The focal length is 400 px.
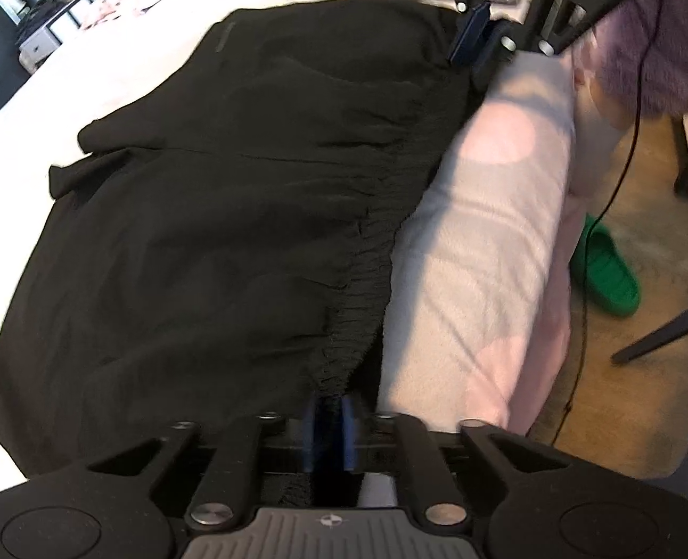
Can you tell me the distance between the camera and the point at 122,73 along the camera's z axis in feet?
1.46

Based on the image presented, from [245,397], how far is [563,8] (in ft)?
0.82

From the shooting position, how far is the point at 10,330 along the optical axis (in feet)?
0.73

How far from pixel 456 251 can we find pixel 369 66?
160 millimetres

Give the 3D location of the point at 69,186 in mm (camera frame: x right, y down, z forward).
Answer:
(-241, -86, 284)

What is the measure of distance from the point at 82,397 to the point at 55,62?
4.149 ft

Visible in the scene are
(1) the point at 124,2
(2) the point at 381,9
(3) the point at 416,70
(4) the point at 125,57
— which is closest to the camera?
(3) the point at 416,70

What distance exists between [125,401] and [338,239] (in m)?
0.13

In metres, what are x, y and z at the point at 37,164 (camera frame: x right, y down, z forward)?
(-0.404, -0.160, 0.396)

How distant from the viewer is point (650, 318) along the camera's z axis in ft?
1.74

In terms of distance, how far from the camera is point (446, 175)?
18.9 centimetres

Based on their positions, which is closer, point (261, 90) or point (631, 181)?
point (261, 90)

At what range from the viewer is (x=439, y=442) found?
8.6cm

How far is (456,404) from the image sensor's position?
0.14m

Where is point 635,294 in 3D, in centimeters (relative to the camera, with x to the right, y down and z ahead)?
(48.8, 1.7, 53.6)

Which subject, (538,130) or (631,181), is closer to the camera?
(538,130)

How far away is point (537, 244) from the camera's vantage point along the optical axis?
0.16 metres

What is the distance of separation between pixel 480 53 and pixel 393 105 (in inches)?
2.86

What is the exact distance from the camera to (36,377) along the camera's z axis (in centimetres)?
19.6

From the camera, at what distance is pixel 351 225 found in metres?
0.19

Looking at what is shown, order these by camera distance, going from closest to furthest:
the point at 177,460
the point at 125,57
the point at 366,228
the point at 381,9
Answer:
the point at 177,460, the point at 366,228, the point at 381,9, the point at 125,57

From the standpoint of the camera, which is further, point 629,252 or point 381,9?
point 629,252

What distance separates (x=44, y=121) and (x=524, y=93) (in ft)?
2.30
